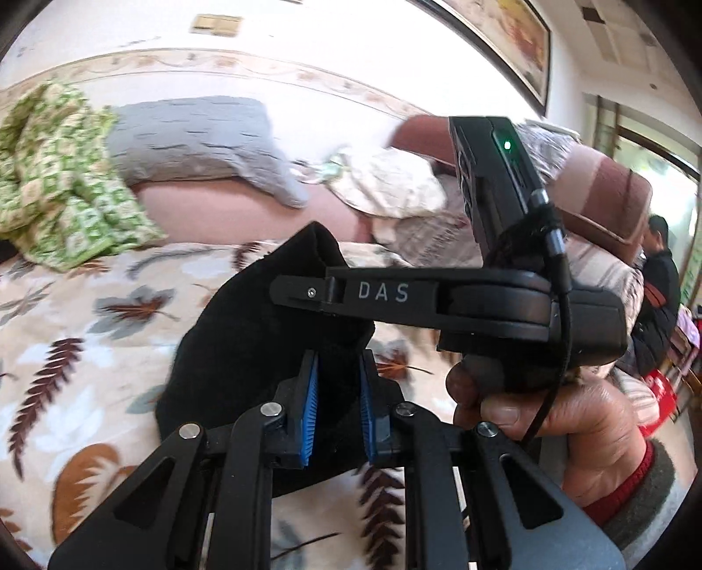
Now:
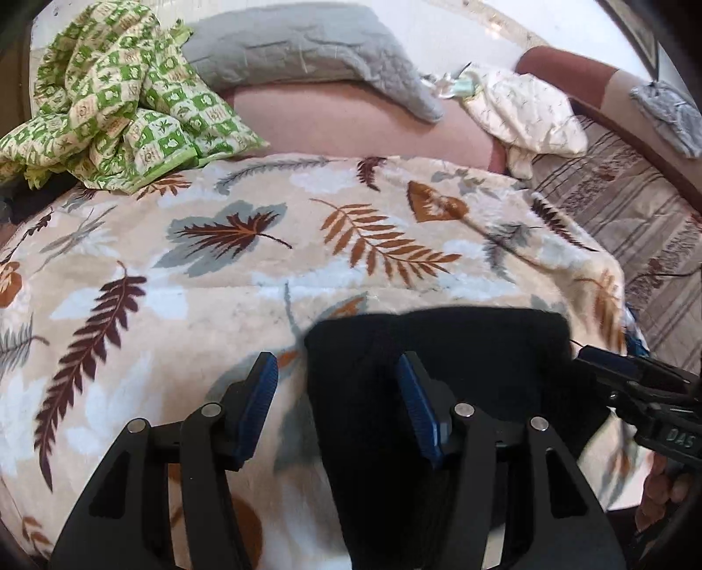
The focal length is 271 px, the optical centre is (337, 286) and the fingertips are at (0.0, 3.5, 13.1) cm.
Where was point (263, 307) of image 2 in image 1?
[160, 358]
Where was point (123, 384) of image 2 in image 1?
[74, 405]
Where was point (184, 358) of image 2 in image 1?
[112, 390]
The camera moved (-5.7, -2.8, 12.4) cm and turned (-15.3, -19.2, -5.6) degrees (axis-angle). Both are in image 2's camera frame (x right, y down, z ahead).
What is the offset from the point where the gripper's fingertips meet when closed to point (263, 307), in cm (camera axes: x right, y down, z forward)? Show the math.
Match in image 1: (160, 358)
Lens distortion: too large to triangulate
Estimated depth ≈ 21.8 cm
Right of the camera = (x - centre x) · depth / focal length = (263 - 337) · 21.8 / 271 = -6.0 cm
Down from the camera = (y - centre y) · depth / focal length = (307 - 286) · 21.8 / 271 = 1.7 cm
Offset = (right, down, depth) - fingertips = (-6.0, 1.7, 21.8) - (0.0, 3.5, 13.1) = (-6.0, -1.8, 8.7) cm
Between the fingers? no
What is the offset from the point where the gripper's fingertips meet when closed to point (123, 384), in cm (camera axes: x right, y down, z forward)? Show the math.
Match in image 1: (74, 405)
Lens distortion: too large to triangulate
Estimated depth ≈ 14.4 cm
Right of the camera ≈ -15.9 cm
Down from the camera ≈ 7.3 cm
Offset = (right, down, depth) - fingertips = (-15.9, 7.3, 14.4) - (0.0, 3.5, 13.1) = (-15.9, 3.8, 1.3) cm
Between the fingers? no
